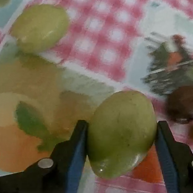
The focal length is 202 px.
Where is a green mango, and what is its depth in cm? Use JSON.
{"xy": [121, 133], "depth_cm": 10.1}
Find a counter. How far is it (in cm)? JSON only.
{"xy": [90, 5], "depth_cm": 20.8}
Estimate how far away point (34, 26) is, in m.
0.145
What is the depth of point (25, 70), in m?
0.163
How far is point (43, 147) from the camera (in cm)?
14.8
